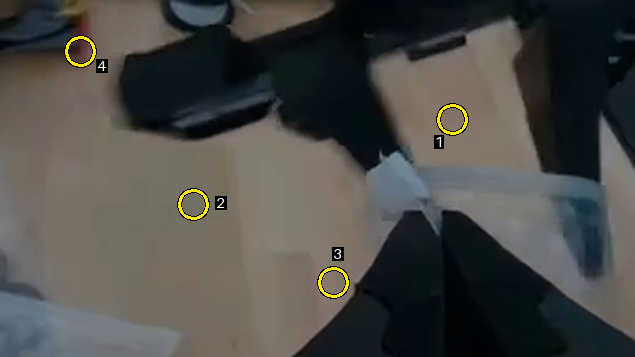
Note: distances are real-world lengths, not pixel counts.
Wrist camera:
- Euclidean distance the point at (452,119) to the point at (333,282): 20.7 cm.
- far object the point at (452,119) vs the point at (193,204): The point at (452,119).
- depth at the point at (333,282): 43.6 cm.
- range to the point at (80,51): 51.7 cm.
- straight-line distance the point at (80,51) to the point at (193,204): 17.5 cm.
